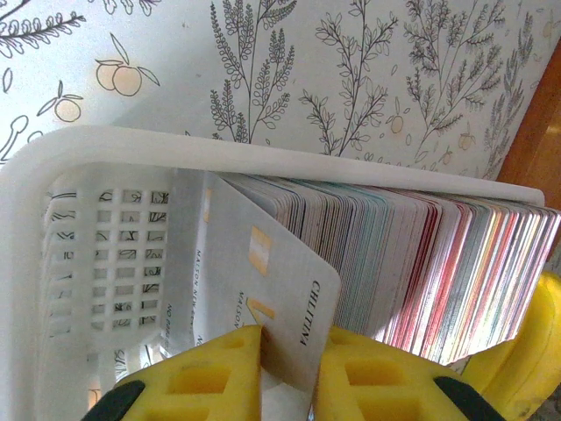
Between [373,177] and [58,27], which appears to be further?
[373,177]

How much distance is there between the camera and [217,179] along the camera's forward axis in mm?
99

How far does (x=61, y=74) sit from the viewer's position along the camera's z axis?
10.2 cm

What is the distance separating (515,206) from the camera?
17.3 cm

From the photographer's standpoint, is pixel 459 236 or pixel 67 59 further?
pixel 459 236

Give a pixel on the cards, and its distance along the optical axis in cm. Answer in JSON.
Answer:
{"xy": [412, 254], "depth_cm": 12.6}

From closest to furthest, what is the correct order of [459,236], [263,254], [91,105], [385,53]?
[263,254] → [91,105] → [459,236] → [385,53]

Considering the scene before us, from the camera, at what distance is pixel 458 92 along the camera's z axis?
201 mm

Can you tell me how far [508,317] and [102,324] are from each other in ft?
0.70

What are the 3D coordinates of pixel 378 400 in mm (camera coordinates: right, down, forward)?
(16, 33, 58)

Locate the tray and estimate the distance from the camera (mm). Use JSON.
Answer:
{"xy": [35, 203], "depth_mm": 73}

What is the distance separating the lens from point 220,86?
0.13 metres

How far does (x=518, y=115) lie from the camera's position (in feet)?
0.80

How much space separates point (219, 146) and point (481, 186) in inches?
5.43

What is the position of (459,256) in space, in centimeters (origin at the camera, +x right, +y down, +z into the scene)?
(7.6, 2.0, 14.5)

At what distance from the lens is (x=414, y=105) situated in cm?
18.4

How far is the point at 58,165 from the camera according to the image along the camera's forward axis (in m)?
0.07

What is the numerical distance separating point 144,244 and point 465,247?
0.13 metres

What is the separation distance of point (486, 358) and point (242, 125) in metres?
0.32
